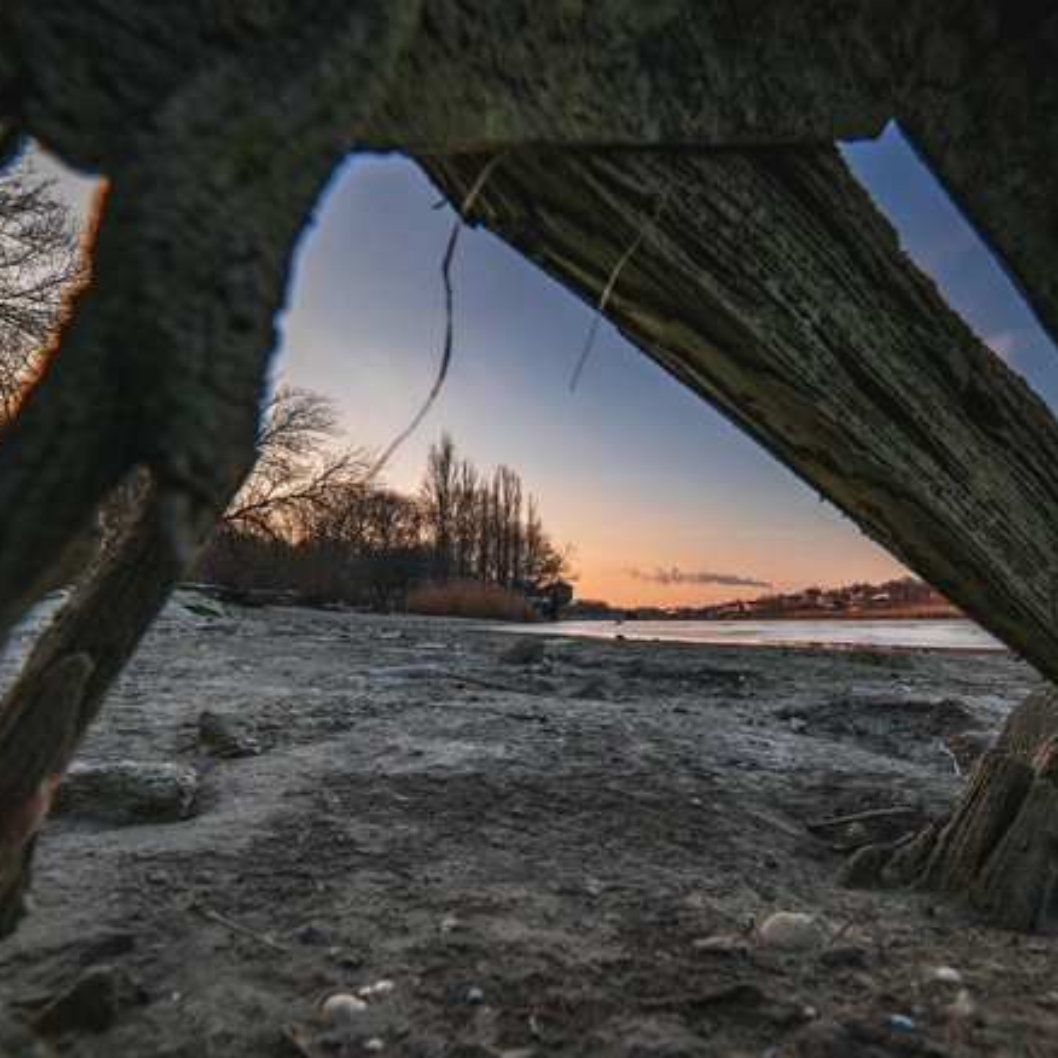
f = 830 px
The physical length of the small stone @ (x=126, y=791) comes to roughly 14.2 centimeters.
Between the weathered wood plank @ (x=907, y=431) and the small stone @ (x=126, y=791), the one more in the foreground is the weathered wood plank.
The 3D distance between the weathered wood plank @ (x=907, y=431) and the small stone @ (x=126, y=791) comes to 80.5 centimeters.
